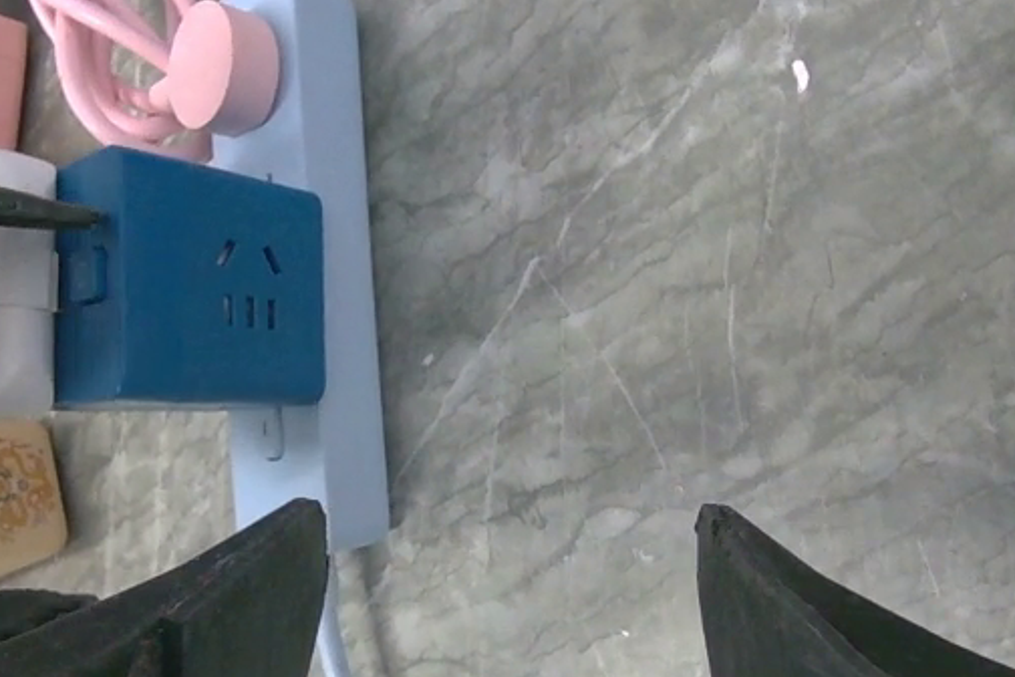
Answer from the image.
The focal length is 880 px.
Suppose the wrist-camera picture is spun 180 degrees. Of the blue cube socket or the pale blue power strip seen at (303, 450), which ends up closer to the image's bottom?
The blue cube socket
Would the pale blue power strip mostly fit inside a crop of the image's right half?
No
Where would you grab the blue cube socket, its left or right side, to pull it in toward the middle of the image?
Right
